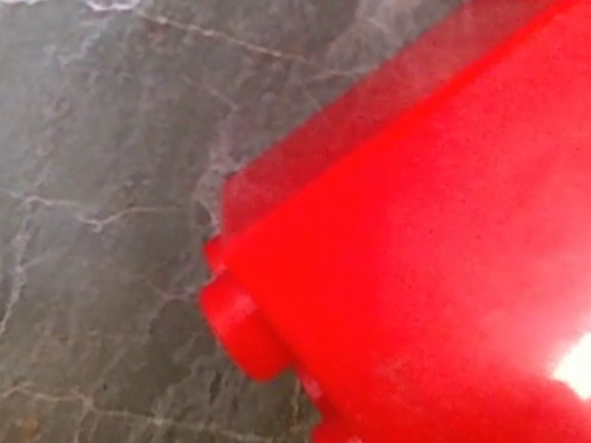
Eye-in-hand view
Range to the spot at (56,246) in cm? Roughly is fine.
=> 9 centimeters
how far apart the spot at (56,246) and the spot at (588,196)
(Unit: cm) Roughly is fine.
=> 6 centimeters
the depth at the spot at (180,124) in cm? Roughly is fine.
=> 8 centimeters
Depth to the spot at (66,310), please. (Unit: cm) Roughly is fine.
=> 9 centimeters
